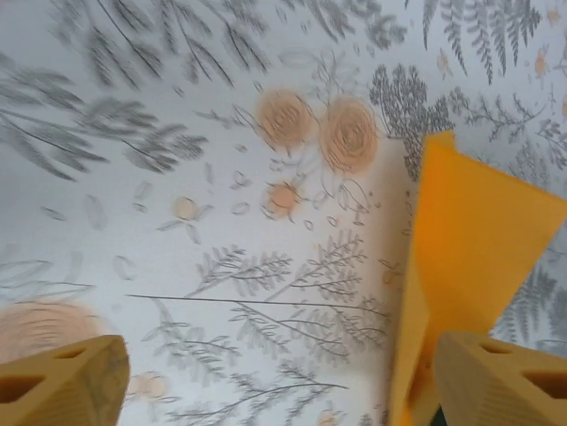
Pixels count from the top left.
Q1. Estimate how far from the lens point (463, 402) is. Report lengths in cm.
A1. 8.2 centimetres.

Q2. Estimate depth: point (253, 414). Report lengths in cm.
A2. 18.3 centimetres.

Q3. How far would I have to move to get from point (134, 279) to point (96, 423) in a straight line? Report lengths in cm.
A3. 7.4 centimetres.

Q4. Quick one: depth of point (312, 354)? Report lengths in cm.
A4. 20.0 centimetres.

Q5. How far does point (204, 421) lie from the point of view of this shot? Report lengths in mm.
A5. 169 millimetres.

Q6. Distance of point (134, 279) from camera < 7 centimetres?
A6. No.

